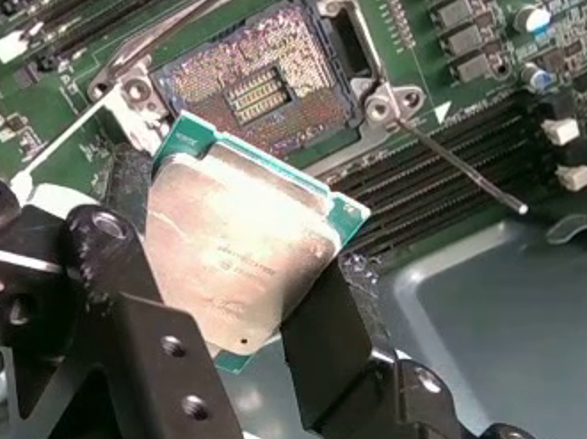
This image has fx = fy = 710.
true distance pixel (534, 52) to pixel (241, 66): 10.2cm
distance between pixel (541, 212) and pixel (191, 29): 15.1cm
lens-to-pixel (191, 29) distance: 23.7cm
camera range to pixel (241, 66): 24.5cm
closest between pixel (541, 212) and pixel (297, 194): pixel (297, 194)
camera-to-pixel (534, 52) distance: 26.3cm
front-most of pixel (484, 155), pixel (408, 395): pixel (408, 395)
